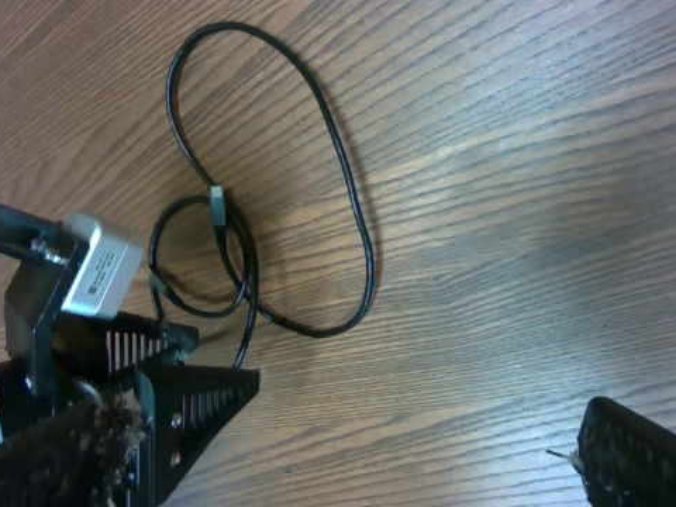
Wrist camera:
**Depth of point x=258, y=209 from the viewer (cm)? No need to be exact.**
~33 cm

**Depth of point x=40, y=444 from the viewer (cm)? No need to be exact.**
~7 cm

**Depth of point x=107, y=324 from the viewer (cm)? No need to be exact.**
~27 cm

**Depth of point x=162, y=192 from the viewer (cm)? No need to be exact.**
~37 cm

